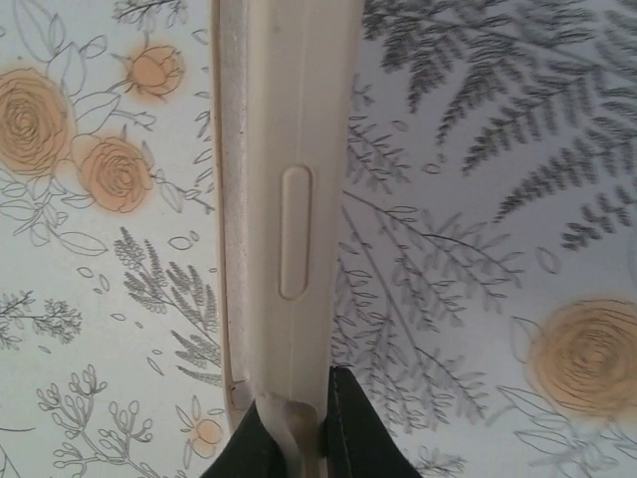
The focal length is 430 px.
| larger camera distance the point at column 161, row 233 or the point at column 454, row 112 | The point at column 161, row 233 |
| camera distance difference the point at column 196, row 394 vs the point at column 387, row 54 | 0.029m |
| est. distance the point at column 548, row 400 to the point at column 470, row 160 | 0.083m |
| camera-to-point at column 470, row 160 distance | 0.134m |
